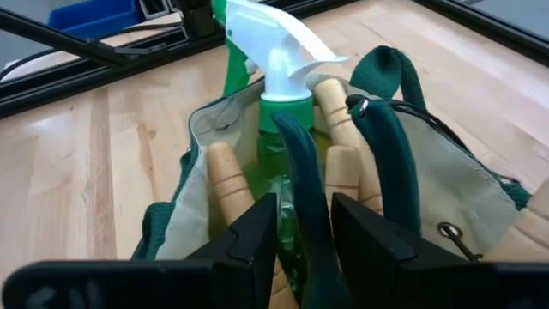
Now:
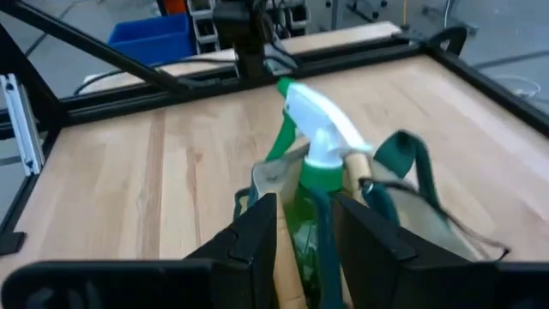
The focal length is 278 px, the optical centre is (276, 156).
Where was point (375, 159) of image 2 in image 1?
[351, 84]
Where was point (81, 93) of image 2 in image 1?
[2, 80]
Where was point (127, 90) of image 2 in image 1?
[59, 70]
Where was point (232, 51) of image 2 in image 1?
[177, 12]
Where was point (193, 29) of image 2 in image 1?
[140, 6]
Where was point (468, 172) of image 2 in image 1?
[455, 104]
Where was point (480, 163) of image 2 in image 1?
[466, 93]
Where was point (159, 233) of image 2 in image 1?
[114, 226]
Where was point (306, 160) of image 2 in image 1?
[264, 97]
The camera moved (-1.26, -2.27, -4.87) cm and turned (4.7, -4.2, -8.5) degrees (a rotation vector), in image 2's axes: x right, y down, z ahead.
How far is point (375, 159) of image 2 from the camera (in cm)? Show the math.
Same point in image 1: (351, 84)
Lens distortion: small
Corrected for the turn = (351, 84) rotated by (-4.7, 4.2, 8.5) degrees = (380, 120)
Parallax in y = 120 - 159 = -39 px
Pixels from centre = 120 - 156 = -36 px
Depth = (focal length · move down - pixels from centre · move ahead) / parallax = (278 · (-2.27) - (-36) · (-4.87)) / (-39) = (-631.06 - 175.32) / (-39) = -806.38 / (-39) = 20.7 cm
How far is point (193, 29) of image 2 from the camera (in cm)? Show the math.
Same point in image 1: (140, 6)
Lens distortion: small
Corrected for the turn = (140, 6) rotated by (-4.7, 4.2, 8.5) degrees = (189, 23)
Parallax in y = 23 - 29 = -6 px, too small to triangulate
Depth ≈ 197.8 cm
